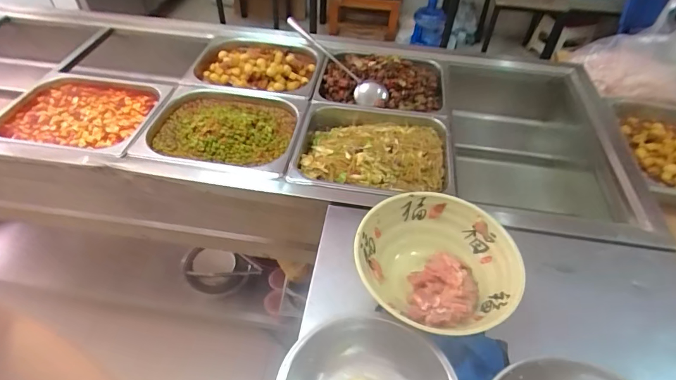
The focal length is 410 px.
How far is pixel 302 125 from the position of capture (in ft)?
3.071

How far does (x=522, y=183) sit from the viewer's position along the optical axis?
106.0cm

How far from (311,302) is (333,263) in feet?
0.232

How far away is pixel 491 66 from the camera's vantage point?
1078 millimetres

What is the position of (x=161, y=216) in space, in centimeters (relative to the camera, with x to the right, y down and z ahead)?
(-37.3, 5.7, 85.4)

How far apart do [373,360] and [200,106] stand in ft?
2.250

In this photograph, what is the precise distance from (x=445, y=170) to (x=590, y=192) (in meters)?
0.440

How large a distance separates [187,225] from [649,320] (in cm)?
82.9

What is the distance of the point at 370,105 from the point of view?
3.213 feet

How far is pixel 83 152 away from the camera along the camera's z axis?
795mm

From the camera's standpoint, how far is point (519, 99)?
3.598 ft

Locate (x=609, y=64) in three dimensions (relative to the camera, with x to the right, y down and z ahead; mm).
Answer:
(682, -314, 1018)

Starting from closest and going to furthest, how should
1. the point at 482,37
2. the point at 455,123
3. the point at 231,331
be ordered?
the point at 455,123 < the point at 231,331 < the point at 482,37

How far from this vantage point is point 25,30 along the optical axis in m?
1.151

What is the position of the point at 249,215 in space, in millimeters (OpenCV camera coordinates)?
(-175, 49, 803)

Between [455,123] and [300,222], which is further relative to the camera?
[455,123]

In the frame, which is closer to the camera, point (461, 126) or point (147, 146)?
point (147, 146)

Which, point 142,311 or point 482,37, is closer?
point 142,311

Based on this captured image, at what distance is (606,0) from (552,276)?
2.044m

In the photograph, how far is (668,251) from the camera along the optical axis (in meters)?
0.666

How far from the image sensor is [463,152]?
3.517 ft

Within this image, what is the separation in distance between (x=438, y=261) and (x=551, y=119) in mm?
724

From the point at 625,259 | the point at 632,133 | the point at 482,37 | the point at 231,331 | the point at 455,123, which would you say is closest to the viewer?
the point at 625,259
